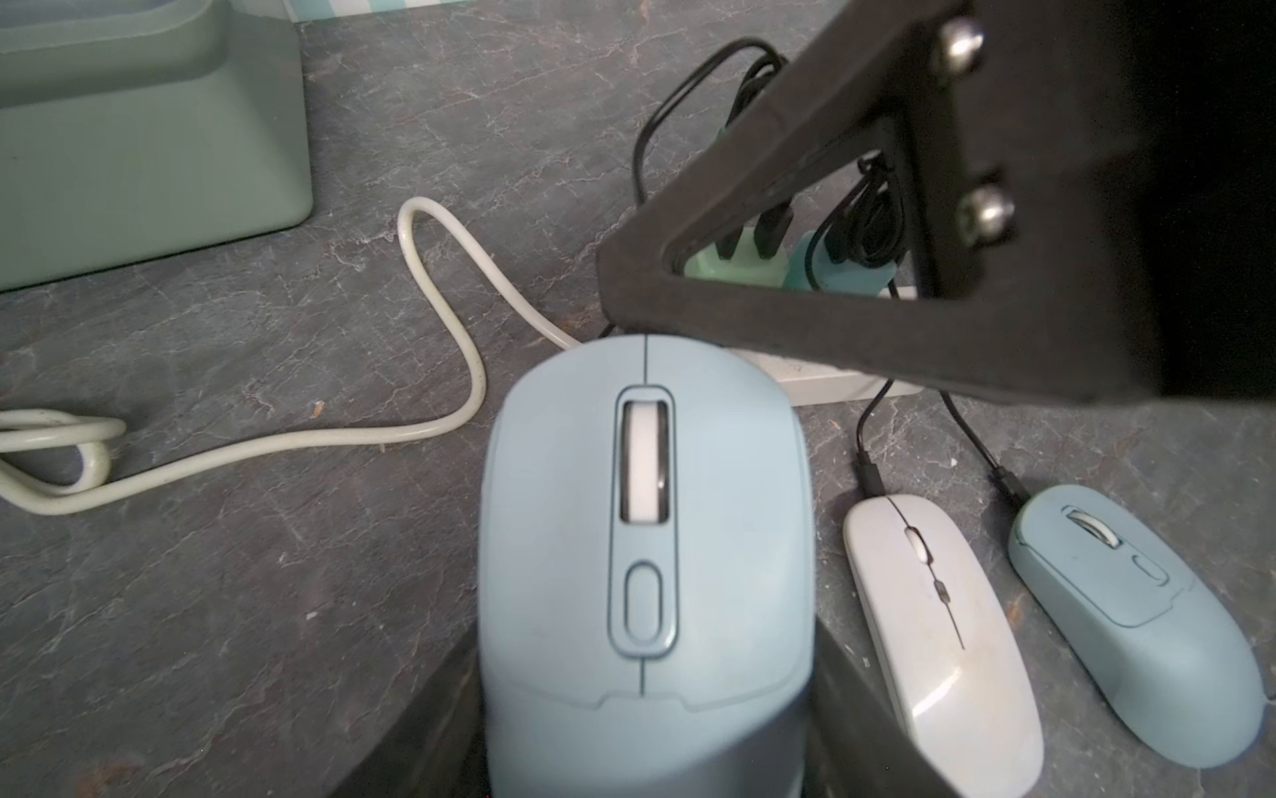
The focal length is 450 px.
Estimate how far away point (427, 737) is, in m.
0.063
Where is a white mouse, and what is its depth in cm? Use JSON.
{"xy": [950, 658], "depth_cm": 17.4}
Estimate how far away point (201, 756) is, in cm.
16.1
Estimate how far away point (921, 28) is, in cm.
6.0
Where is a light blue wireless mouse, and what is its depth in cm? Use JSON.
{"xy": [648, 525], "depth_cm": 6.9}
